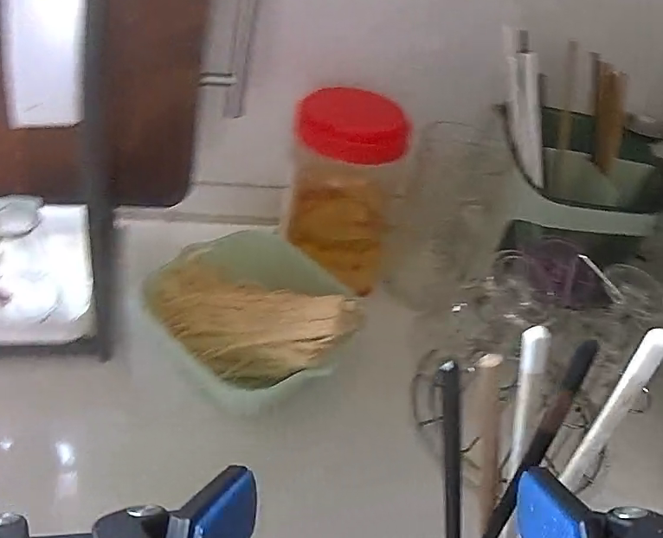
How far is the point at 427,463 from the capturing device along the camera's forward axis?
0.46 meters

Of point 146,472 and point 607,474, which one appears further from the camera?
point 607,474

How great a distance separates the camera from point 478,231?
19.74 inches

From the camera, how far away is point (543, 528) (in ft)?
0.36

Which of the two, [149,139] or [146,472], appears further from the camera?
[149,139]

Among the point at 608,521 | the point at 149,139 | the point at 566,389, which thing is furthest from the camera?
the point at 149,139

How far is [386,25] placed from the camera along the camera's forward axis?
511 mm

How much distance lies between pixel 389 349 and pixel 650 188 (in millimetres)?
298

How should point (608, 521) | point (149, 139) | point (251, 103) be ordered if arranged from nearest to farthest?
point (608, 521) < point (149, 139) < point (251, 103)

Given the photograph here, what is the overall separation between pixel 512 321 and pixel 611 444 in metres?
0.17

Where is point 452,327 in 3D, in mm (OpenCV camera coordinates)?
(88, 42, 471)

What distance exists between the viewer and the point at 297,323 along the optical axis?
1.420ft

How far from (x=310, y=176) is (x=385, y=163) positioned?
0.06 m

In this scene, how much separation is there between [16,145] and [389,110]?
29.2 cm

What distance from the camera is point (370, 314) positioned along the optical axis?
57.2 centimetres

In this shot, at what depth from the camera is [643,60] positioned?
0.56 m

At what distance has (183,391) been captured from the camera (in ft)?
1.55

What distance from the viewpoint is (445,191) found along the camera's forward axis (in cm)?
52.0

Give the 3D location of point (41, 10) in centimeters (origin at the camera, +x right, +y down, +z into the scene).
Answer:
(-15.7, -14.1, 30.6)

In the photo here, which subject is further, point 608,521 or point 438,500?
point 438,500

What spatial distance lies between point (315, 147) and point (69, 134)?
0.608 ft

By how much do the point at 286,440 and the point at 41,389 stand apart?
0.618 ft

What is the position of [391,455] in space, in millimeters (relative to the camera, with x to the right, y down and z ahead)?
(43, 137, 464)
